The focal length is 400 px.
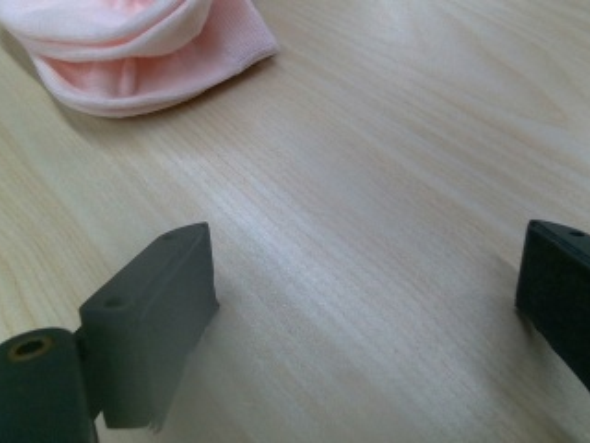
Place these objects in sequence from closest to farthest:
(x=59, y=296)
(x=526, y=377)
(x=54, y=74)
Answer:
(x=526, y=377) < (x=59, y=296) < (x=54, y=74)

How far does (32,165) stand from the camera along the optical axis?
13.5 cm

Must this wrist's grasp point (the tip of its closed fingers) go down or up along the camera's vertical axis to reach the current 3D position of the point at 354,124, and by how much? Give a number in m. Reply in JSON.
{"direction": "up", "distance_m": 0.038}

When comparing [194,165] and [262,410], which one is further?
[194,165]

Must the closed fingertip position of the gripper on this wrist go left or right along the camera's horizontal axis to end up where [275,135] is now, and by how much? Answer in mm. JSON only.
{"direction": "left", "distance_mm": 25}

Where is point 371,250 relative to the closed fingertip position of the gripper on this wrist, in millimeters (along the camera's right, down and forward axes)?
(2, 2, -1)

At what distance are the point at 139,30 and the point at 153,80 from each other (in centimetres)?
2.2

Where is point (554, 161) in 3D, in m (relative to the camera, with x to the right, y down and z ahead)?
(0.081, -0.019, 0.119)

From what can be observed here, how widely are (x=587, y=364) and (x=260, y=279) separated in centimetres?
7.5

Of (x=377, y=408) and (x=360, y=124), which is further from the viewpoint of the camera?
(x=360, y=124)

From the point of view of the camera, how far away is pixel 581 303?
0.068 metres

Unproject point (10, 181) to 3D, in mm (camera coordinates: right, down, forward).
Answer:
(-88, -12, 133)

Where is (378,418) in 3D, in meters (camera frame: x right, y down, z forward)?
(0.019, 0.045, 0.090)

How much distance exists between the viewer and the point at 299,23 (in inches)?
6.25

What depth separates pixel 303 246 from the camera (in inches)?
4.42

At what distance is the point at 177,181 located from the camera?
12.6 cm

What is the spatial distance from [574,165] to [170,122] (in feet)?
0.432

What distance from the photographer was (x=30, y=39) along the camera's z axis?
0.447 feet

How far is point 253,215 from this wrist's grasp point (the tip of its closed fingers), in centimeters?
3.3

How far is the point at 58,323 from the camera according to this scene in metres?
0.109

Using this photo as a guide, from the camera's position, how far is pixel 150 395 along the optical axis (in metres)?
0.065

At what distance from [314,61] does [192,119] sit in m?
0.049

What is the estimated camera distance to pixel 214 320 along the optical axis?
10.5 cm

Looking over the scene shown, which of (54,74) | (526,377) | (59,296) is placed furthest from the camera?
(54,74)

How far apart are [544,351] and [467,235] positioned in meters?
0.035

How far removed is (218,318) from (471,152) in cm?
9.0

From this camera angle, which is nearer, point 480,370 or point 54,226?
point 480,370
